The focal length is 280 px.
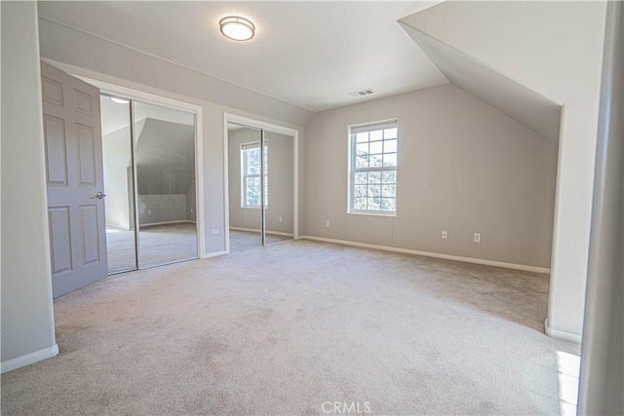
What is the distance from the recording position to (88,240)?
116 inches

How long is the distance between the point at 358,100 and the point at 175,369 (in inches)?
176

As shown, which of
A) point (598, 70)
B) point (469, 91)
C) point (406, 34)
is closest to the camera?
point (598, 70)

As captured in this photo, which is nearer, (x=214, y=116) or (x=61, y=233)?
(x=61, y=233)

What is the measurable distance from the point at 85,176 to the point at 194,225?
2250mm

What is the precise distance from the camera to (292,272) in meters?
3.44

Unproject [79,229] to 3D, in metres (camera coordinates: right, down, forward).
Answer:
(-2.31, 0.21, 2.83)

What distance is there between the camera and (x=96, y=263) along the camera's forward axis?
3053 millimetres

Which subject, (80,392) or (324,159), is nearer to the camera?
(80,392)

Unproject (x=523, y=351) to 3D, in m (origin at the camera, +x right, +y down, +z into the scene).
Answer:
(1.32, 0.90, 1.78)

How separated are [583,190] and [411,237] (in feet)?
8.92

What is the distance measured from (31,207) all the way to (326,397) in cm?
189

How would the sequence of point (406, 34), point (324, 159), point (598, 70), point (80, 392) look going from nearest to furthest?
point (80, 392) < point (598, 70) < point (406, 34) < point (324, 159)

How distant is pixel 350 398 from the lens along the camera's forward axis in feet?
4.50

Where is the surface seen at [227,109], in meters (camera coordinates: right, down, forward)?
(-1.29, -1.51, 4.35)

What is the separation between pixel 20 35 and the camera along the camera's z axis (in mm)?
1533

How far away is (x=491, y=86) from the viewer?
275cm

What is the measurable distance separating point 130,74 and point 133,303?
250 centimetres

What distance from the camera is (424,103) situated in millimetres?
4215

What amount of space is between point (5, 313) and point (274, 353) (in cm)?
147

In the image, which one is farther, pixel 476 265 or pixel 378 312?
pixel 476 265

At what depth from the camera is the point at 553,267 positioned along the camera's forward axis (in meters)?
1.94

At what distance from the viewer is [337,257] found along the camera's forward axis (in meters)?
4.16
